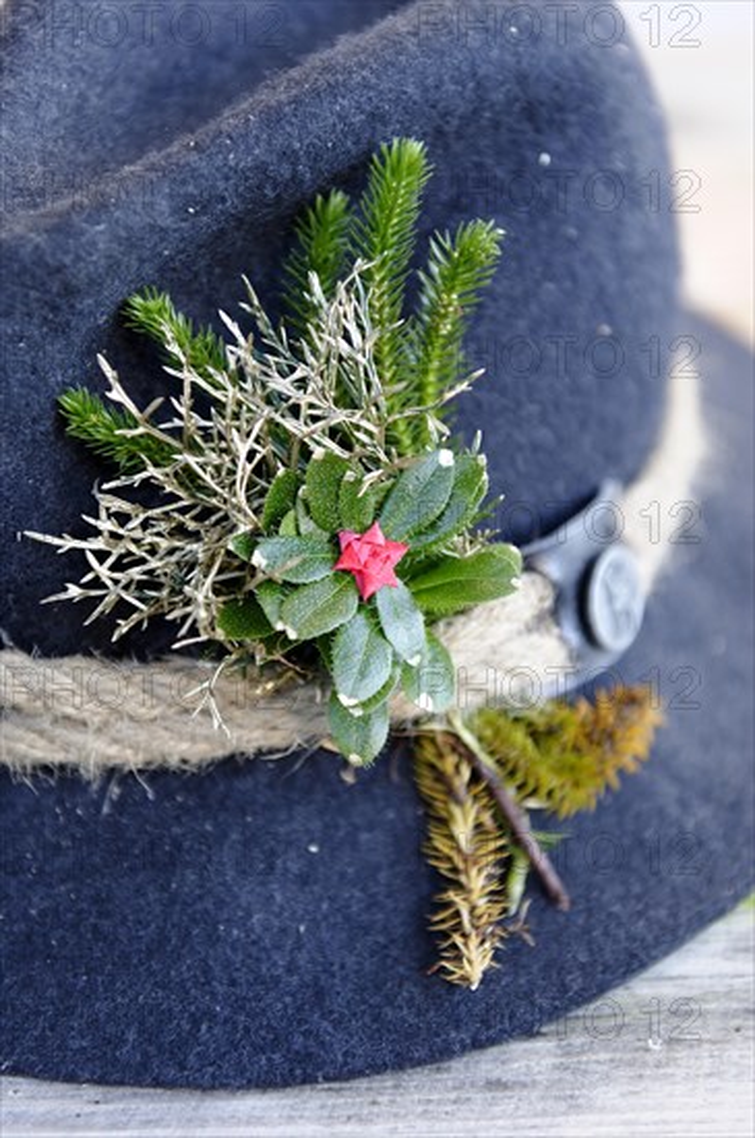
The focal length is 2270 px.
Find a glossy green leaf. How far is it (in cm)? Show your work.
Position in the image: (468, 580)
Opposite edges: (414, 599), (520, 561)
Span in the image = sqrt((520 - 414)^2 + (599 - 561)^2) = 113 px
True span ≈ 1.9 cm
Distance = focal length * true span / span in the image = 2270 * 1.9 / 113 = 38.2 cm
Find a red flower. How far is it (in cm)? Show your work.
Position in the image: (369, 559)
Opposite edges: (350, 530), (391, 586)
Span in the image = sqrt((391 - 350)^2 + (586 - 530)^2) = 69 px
True span ≈ 1.1 cm
Distance = focal length * true span / span in the image = 2270 * 1.1 / 69 = 36.2 cm
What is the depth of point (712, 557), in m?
0.502
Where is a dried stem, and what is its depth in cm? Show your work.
Position in the image: (509, 812)
Opposite edges: (451, 716), (567, 907)
Span in the image = sqrt((567 - 451)^2 + (907 - 716)^2) = 223 px
True span ≈ 4.2 cm
Distance = focal length * true span / span in the image = 2270 * 4.2 / 223 = 42.8 cm
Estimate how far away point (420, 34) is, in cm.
40.4
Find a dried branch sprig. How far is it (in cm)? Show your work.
Position in the image: (230, 460)
Opposite edges: (89, 621), (367, 294)
Span in the image = sqrt((367 - 89)^2 + (621 - 294)^2) = 429 px
True span ≈ 7.3 cm
Distance = focal length * true span / span in the image = 2270 * 7.3 / 429 = 38.6 cm
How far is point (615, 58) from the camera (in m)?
0.440
